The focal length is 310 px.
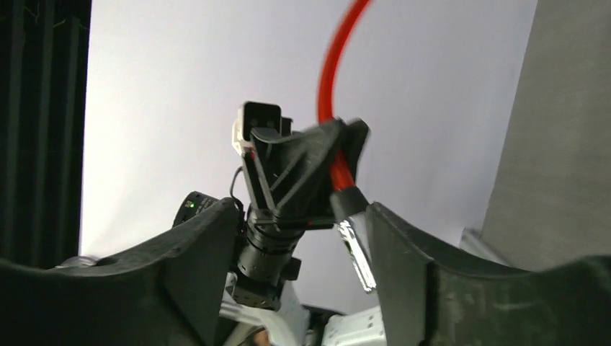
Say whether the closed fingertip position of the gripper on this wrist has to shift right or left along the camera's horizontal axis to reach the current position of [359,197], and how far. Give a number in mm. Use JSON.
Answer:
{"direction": "right", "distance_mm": 34}

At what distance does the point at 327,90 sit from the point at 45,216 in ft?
7.79

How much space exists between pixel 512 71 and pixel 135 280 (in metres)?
0.72

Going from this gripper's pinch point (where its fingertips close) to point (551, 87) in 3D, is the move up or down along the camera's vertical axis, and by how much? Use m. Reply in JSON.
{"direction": "up", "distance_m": 0.135}

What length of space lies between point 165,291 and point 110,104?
0.84 m

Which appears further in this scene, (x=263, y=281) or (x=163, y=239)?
(x=263, y=281)

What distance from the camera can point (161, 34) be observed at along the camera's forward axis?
28.19 inches

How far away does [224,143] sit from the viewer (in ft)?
2.35

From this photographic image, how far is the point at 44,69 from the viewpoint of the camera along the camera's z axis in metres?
1.78

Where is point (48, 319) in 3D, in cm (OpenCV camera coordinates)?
(-3.9, 2.2, 4.7)

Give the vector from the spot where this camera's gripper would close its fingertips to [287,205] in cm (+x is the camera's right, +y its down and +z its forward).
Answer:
(-1.1, 0.5, 7.1)

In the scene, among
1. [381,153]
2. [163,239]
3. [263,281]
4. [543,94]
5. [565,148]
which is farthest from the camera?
[381,153]

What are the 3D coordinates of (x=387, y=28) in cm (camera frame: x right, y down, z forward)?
(16.2, -29.5, 62.9)

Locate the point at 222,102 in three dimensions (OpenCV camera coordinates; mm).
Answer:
(-193, -162, 708)

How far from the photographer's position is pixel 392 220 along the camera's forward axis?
0.378 ft

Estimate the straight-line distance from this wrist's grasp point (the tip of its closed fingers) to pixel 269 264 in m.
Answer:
0.18

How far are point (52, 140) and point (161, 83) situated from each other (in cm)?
163.7

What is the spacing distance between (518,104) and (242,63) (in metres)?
0.54

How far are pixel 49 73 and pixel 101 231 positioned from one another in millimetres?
1556

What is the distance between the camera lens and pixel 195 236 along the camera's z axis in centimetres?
9.9

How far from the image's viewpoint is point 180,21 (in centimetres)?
70.5

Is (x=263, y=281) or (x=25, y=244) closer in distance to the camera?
(x=263, y=281)

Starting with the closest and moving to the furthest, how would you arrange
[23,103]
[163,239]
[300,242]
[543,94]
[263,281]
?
[163,239] < [263,281] < [543,94] < [300,242] < [23,103]

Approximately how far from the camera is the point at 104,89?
29.85 inches

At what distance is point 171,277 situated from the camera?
81mm

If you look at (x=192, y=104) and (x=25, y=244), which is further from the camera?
(x=25, y=244)

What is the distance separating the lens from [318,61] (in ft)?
2.17
